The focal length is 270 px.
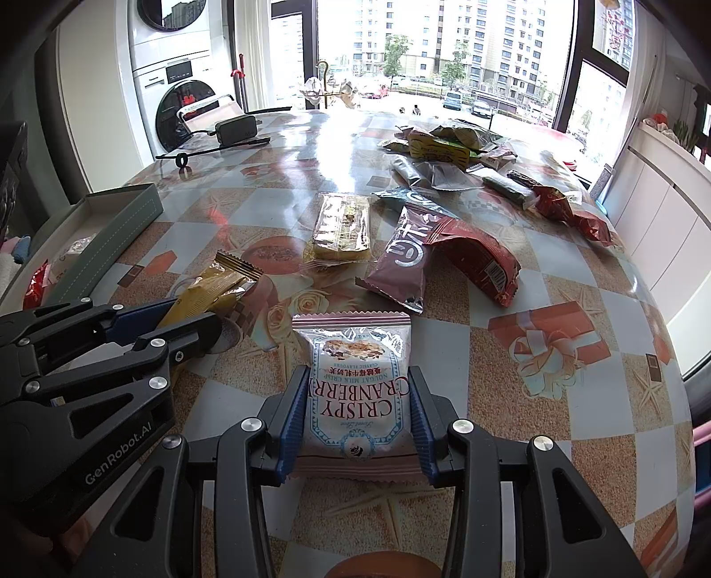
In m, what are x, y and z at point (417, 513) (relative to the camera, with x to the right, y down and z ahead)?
(0.023, 0.083, 0.083)

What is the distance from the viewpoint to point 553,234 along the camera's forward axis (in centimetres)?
20.2

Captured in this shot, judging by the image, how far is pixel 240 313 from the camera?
0.468ft

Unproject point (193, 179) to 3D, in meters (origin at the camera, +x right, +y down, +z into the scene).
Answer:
(-0.202, -0.151, 0.266)

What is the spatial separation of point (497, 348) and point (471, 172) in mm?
228

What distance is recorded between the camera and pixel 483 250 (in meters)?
0.145

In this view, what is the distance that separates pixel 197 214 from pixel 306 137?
0.704 feet

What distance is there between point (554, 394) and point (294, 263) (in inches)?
6.74

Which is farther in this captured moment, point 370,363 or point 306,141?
point 306,141

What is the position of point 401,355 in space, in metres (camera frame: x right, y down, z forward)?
(0.018, 0.021, 0.110)

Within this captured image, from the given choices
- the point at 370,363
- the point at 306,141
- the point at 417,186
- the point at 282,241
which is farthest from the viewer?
the point at 306,141

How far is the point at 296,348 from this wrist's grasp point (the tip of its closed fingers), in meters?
0.035

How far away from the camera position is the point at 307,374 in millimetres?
107

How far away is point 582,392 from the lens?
111mm

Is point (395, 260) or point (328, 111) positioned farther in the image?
point (328, 111)

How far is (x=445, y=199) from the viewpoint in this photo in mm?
223

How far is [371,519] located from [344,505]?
1.2cm

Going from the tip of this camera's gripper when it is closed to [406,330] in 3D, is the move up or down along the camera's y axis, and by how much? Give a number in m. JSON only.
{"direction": "up", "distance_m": 0.024}

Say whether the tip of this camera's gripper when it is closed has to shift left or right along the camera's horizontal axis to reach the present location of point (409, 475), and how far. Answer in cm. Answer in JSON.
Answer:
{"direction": "right", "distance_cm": 1.8}

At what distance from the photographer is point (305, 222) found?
196mm

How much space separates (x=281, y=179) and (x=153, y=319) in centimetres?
18.8

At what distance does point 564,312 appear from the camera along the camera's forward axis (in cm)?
14.6

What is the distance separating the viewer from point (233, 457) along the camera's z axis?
6.0 centimetres

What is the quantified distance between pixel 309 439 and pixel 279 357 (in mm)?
48

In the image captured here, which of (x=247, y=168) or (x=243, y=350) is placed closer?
(x=243, y=350)

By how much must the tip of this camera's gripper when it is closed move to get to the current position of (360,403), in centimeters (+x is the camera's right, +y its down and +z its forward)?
(0.0, 0.0, -3.3)

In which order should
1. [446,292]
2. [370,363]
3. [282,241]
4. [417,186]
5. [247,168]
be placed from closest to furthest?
[370,363] → [446,292] → [282,241] → [417,186] → [247,168]
